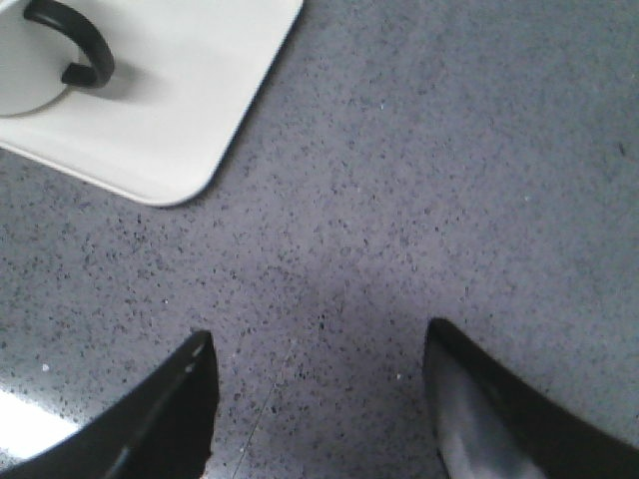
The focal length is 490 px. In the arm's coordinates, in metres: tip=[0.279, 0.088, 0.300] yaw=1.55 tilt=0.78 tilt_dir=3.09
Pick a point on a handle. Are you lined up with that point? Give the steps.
Handle: pixel (78, 24)
Where the gripper would land if lowered straight down: (318, 412)
Gap right in the picture: about -0.130 m
Gap up in the picture: about 0.202 m
Picture right, in the arm's axes = (cos(yaw), sin(yaw)) = (cos(1.55), sin(1.55)) = (0.021, 1.000)
Picture up, in the arm's axes = (-sin(yaw), cos(yaw)) = (-1.000, 0.021)
Move = gap right * picture right + gap up * picture up = -0.130 * (0.021, 1.000) + 0.202 * (-1.000, 0.021) = (-0.205, -0.126) m
Goal = tip + move = (0.279, 0.088) + (-0.205, -0.126) = (0.074, -0.038) m
Length of the move = sqrt((-0.205)^2 + (-0.126)^2) = 0.241 m
Lined up (within 0.02 m)? 0.241 >= 0.02, so no
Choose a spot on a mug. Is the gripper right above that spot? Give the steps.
Mug: pixel (38, 57)
Where the gripper would land if lowered straight down: (318, 412)
Gap right in the picture: about -0.166 m
Gap up in the picture: about 0.205 m
Picture right, in the arm's axes = (cos(yaw), sin(yaw)) = (cos(1.55), sin(1.55)) = (0.021, 1.000)
Picture up, in the arm's axes = (-sin(yaw), cos(yaw)) = (-1.000, 0.021)
Move = gap right * picture right + gap up * picture up = -0.166 * (0.021, 1.000) + 0.205 * (-1.000, 0.021) = (-0.208, -0.162) m
Goal = tip + move = (0.279, 0.088) + (-0.208, -0.162) = (0.071, -0.074) m
Length of the move = sqrt((-0.208)^2 + (-0.162)^2) = 0.264 m
Lined up (within 0.02 m)? 0.264 >= 0.02, so no
